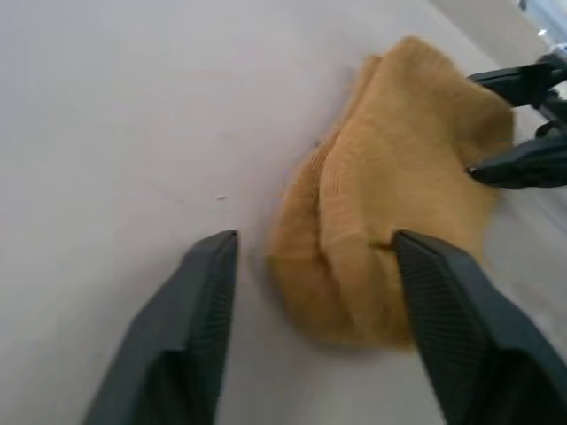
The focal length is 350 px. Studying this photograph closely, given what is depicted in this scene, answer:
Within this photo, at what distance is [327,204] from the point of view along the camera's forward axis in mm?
112

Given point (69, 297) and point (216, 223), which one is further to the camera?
point (216, 223)

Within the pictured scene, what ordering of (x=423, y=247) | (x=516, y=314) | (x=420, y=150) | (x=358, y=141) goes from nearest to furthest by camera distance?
(x=516, y=314) → (x=423, y=247) → (x=358, y=141) → (x=420, y=150)

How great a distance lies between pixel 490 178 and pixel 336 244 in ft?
0.37

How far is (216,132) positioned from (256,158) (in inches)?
0.66

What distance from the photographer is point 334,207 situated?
0.362 feet

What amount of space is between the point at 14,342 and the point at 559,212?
28.7 centimetres

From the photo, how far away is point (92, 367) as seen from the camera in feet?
0.24

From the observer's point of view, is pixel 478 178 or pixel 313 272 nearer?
pixel 313 272

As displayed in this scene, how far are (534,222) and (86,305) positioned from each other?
0.23 meters

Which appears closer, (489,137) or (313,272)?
(313,272)

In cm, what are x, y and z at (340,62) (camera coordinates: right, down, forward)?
(3.2, -8.3, 19.0)

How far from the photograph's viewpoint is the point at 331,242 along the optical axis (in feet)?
0.34

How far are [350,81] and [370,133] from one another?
2.22 inches

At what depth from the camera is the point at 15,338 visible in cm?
7.0

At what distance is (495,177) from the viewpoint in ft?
0.56

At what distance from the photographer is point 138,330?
0.216 feet

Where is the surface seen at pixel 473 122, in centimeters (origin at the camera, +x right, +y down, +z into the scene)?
(10.3, -5.0, 18.8)

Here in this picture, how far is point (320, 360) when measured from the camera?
0.10 m

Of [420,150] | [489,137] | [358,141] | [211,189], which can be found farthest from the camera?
[489,137]

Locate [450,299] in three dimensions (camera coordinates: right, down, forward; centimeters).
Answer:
(3.4, 1.7, 7.1)

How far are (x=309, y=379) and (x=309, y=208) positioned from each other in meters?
0.05

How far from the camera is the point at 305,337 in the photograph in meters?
0.10
